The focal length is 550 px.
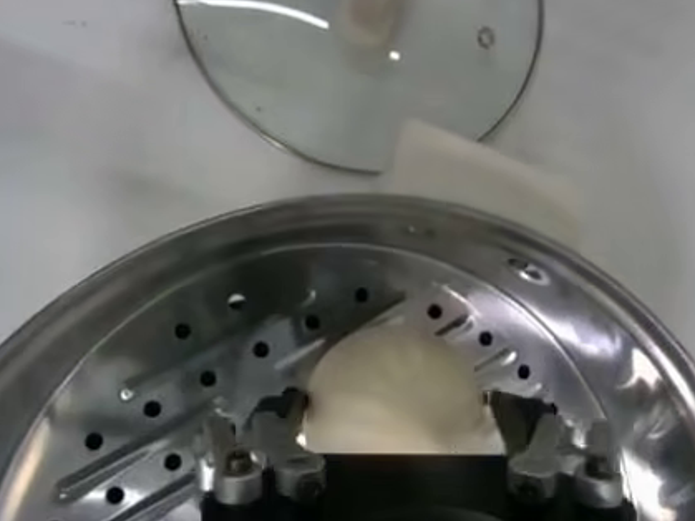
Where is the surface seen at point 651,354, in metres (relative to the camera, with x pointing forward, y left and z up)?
(0.237, -0.136, -0.042)

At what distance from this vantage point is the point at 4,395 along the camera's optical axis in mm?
217

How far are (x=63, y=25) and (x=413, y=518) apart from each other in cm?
39.9

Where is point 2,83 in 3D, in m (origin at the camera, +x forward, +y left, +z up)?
(0.377, 0.228, 0.117)

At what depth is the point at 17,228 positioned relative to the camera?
367mm

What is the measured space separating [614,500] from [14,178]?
0.388 m

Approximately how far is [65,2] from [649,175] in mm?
451

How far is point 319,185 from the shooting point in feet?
1.311

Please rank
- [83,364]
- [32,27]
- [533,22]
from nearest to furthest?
[83,364], [32,27], [533,22]

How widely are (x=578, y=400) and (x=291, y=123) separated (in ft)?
0.876

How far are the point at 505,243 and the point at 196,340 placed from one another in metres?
0.144

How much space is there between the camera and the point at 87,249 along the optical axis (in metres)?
0.372

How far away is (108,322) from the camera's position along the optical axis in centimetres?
23.6

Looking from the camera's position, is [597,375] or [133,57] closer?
[597,375]

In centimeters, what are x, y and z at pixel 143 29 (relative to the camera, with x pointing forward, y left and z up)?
(39.8, 14.3, 16.2)

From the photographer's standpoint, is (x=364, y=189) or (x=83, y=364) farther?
(x=364, y=189)

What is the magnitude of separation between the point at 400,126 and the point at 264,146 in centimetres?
9.9

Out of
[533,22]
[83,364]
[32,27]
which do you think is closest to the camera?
[83,364]

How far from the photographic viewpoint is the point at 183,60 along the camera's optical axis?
1.312 feet

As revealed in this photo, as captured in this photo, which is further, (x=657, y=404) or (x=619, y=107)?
(x=619, y=107)

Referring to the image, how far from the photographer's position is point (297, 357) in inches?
9.89

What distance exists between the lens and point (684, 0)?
461 mm

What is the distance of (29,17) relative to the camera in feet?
1.266
